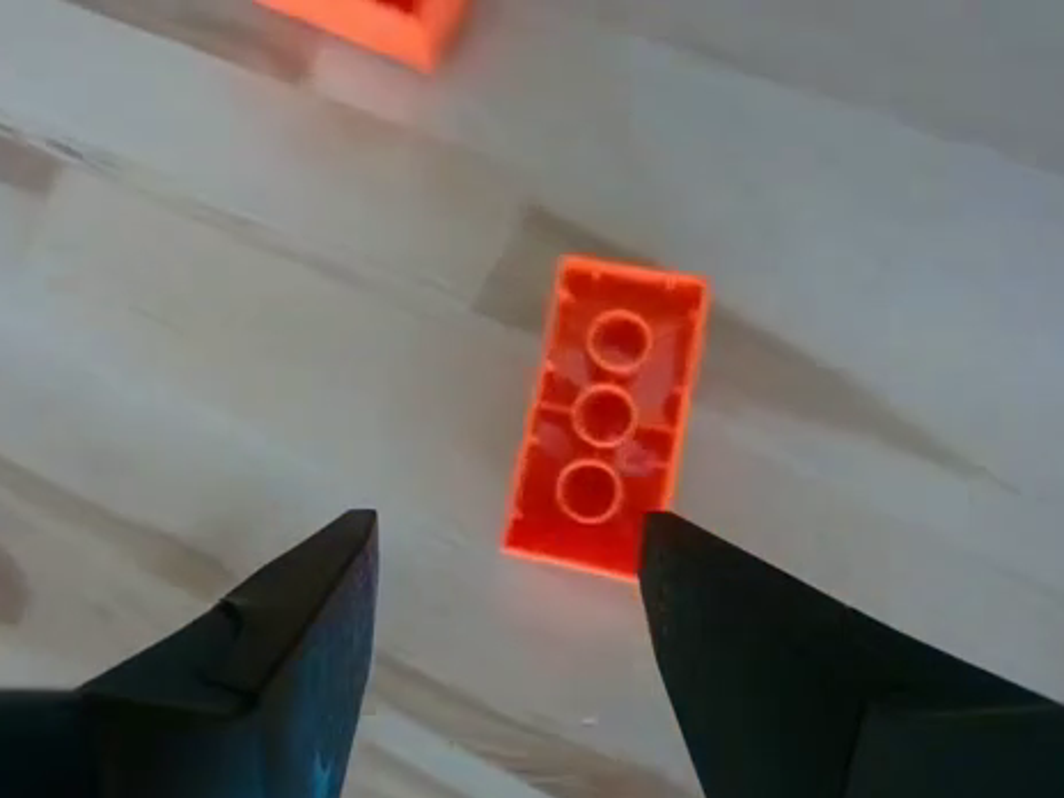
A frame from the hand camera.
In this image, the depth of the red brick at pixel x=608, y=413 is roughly 15.6 cm.
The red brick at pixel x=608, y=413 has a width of 3.2 cm.
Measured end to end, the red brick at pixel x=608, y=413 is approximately 6.5 cm.
